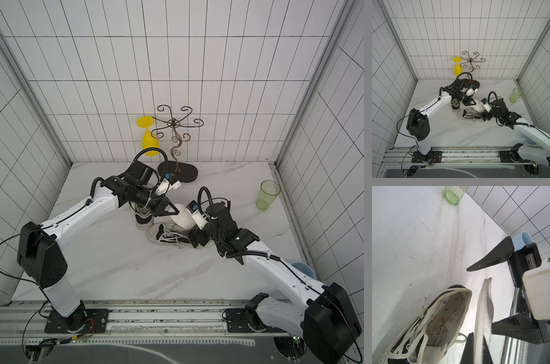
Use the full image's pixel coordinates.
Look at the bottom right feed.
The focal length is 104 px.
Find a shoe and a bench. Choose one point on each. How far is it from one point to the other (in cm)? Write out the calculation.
Shoe: at (436, 324), depth ≈ 24.7 cm
Bench: at (385, 250), depth ≈ 24.6 cm
Offset in the image plane ≈ 20.4 cm
Depth offset = 24.7 - 24.6 = 0.1 cm
Straight-line distance = √(offset in the image plane² + depth offset²) = √(20.4² + 0.1²) = 20.4 cm
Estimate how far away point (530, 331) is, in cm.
13.6
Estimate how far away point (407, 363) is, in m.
0.186
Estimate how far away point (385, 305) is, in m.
0.221
